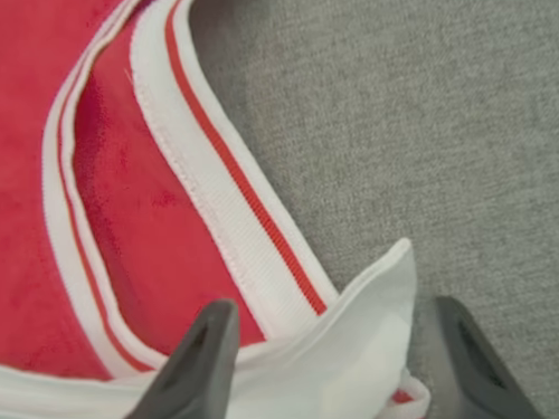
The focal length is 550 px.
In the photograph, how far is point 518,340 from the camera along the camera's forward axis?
122 millimetres

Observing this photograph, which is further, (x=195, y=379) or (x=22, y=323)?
(x=22, y=323)

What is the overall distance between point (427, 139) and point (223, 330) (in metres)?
0.08

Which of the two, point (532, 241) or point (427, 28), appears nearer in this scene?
point (532, 241)

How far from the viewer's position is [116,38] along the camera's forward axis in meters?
0.16

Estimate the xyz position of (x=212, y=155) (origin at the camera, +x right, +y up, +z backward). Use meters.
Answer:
(-0.016, 0.013, -0.141)

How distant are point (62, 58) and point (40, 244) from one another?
0.191ft

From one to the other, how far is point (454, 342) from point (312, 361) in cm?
3.8

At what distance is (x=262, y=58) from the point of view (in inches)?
6.36

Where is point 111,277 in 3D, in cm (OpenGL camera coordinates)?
(-4.5, -1.9, -14.9)

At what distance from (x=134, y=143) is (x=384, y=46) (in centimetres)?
7.2

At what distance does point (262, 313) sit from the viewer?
0.13m

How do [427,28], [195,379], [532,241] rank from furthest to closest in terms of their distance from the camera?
[427,28] > [532,241] > [195,379]

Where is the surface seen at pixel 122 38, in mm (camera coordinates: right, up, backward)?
(-42, 45, -154)

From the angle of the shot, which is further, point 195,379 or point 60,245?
point 60,245

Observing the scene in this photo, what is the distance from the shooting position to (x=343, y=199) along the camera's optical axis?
143 millimetres

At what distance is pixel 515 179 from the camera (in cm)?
13.2

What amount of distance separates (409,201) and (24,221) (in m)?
0.11

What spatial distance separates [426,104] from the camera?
144mm

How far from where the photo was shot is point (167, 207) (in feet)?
0.51

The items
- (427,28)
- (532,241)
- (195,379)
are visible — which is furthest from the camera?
(427,28)

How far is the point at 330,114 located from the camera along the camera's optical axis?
15.1cm

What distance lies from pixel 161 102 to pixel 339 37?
52 mm
